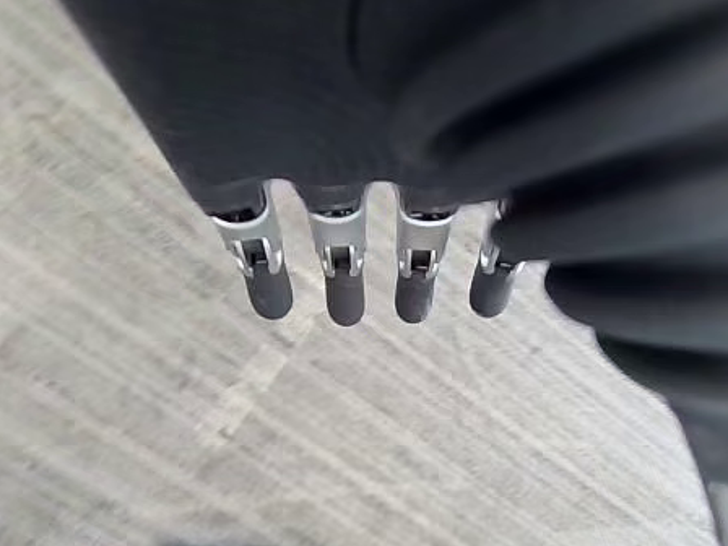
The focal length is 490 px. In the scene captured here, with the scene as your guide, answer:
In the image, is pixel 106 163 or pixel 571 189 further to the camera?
pixel 106 163

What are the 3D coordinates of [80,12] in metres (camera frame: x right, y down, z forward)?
(-0.038, -0.035, 0.073)

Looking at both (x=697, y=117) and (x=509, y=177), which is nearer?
(x=697, y=117)

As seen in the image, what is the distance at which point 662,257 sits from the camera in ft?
0.261

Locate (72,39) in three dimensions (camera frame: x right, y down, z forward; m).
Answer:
(-0.353, -0.280, 0.657)

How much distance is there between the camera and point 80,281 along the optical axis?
1.822 feet

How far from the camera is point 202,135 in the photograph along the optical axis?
0.093m

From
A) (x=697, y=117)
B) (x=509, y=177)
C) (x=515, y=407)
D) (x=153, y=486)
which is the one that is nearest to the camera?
(x=697, y=117)

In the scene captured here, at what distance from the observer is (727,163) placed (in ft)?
0.214

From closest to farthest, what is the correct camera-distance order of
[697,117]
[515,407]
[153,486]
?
[697,117]
[153,486]
[515,407]

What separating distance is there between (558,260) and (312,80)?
0.179 feet

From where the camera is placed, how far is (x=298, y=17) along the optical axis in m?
0.068

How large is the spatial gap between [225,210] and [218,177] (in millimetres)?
23

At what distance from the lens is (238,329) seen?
59.0 cm

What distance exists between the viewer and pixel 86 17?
7.3cm

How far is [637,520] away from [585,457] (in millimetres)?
131

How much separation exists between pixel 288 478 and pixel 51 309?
12.09 inches

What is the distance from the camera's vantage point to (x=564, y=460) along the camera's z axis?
67.6cm

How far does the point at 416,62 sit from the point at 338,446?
56.1cm

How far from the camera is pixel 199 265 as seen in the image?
60.4 centimetres

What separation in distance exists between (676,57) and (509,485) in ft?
2.216

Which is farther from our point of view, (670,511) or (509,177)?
(670,511)

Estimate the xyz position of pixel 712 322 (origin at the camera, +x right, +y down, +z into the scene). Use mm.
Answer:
(61, 8, 81)
